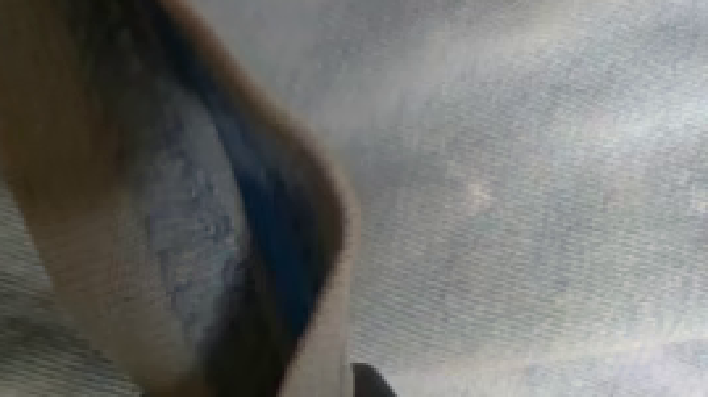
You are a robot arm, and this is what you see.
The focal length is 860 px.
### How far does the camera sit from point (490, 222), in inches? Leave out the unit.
5.0

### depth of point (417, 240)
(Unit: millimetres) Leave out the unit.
126

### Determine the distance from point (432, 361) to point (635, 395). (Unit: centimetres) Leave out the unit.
3.8

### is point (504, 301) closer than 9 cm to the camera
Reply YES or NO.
NO

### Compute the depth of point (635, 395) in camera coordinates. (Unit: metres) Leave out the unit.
0.149

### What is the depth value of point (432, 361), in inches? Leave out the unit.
5.3

